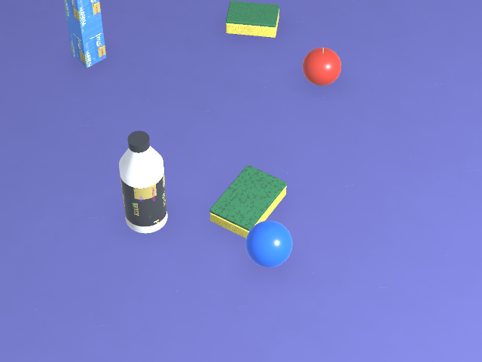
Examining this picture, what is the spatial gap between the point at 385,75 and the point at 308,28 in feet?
0.571

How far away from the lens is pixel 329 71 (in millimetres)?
1794

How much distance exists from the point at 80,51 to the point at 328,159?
46.4cm

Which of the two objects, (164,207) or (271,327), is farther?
(164,207)

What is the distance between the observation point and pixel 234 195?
163.6cm

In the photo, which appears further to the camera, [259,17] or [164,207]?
[259,17]

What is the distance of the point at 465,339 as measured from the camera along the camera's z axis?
58.90 inches

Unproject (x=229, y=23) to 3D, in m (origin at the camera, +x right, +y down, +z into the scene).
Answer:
(-0.020, -0.272, 1.904)

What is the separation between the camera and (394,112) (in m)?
1.791

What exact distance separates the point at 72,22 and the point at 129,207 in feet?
1.281

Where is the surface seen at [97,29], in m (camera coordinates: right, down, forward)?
(-0.237, -0.251, 1.826)

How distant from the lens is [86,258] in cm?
159.2

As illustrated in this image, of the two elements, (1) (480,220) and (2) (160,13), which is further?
(2) (160,13)

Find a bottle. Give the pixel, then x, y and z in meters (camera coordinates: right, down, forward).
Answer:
[143, 185], at (-0.136, 0.006, 1.545)

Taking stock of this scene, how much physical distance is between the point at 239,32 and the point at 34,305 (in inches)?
25.19

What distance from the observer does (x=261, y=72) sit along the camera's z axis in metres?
1.856

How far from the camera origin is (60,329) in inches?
59.41

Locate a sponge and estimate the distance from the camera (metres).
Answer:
(252, 19), 1.904 metres

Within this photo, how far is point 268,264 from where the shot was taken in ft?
5.074
